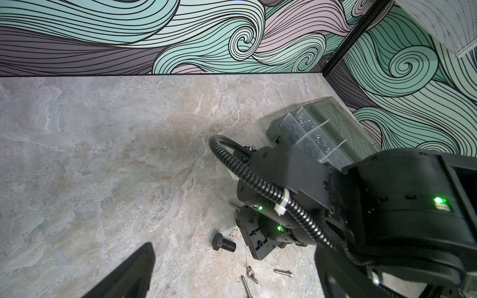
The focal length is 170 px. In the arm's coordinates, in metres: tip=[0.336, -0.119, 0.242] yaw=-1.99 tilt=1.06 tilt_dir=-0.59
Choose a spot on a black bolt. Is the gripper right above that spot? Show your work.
Black bolt: at (219, 243)
Spot straight below the gripper: (195, 258)
Offset right in the picture ≈ 0.037 m
Offset up in the picture ≈ 0.021 m
Picture right, in the arm's axes = (cos(yaw), sin(yaw)) = (cos(-1.99), sin(-1.99)) = (-0.407, -0.913)
Picture up, in the arm's axes = (-sin(yaw), cos(yaw)) = (0.913, -0.407)
Move = offset right × picture right + offset up × picture up = 0.037 × (-0.407, -0.913) + 0.021 × (0.913, -0.407) = (0.004, -0.042) m
Goal = tip + move = (0.336, -0.119) + (0.004, -0.042) = (0.340, -0.161) m
Distance to move = √(0.004² + (-0.042)²) = 0.042 m
Lined up (within 0.02 m)? 0.042 ≥ 0.02, so no
